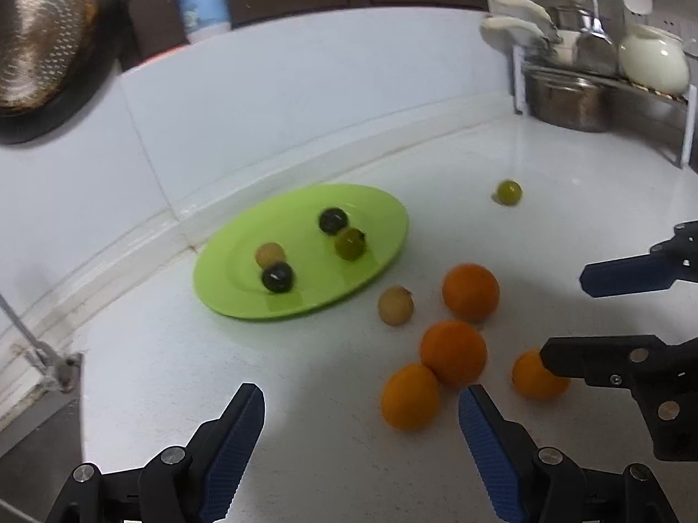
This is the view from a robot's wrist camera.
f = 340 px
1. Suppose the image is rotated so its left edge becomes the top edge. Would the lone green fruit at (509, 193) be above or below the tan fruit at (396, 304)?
below
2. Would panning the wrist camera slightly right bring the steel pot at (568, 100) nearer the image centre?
yes
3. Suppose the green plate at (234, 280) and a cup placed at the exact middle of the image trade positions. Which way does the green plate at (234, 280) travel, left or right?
right
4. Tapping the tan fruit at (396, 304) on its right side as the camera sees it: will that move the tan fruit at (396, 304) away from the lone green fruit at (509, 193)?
yes
